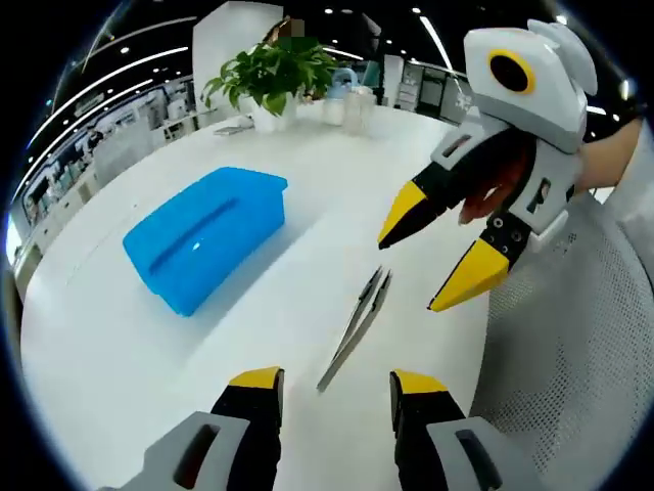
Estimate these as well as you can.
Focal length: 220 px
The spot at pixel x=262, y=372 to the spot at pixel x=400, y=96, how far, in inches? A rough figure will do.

approx. 260 inches

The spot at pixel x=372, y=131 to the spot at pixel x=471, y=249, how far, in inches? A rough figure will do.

approx. 25 inches

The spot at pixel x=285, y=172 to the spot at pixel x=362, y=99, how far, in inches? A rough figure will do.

approx. 12 inches

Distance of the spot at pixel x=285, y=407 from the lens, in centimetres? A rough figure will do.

approx. 12 centimetres

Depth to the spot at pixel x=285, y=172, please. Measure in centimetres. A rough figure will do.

approx. 34 centimetres

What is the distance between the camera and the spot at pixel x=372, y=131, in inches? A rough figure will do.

approx. 23 inches

